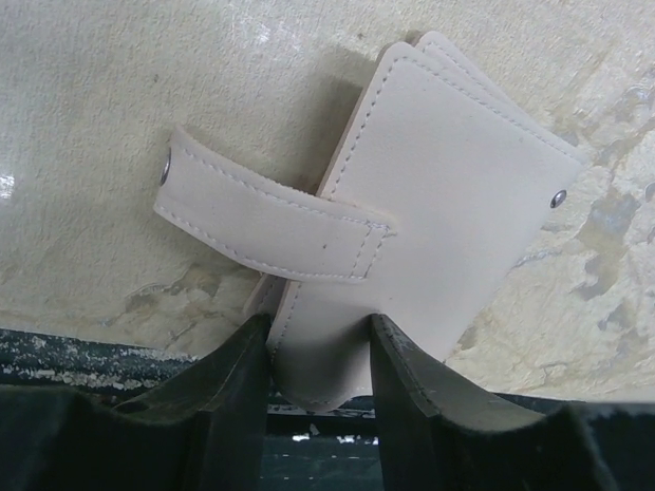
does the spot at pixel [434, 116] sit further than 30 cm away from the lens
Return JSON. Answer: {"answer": false}
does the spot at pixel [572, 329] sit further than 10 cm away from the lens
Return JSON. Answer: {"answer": true}
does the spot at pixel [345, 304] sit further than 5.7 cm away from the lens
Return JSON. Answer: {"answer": true}
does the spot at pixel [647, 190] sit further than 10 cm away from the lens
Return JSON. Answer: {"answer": true}
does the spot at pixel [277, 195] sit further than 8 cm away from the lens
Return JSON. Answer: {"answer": true}
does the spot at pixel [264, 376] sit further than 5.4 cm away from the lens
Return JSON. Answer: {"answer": true}
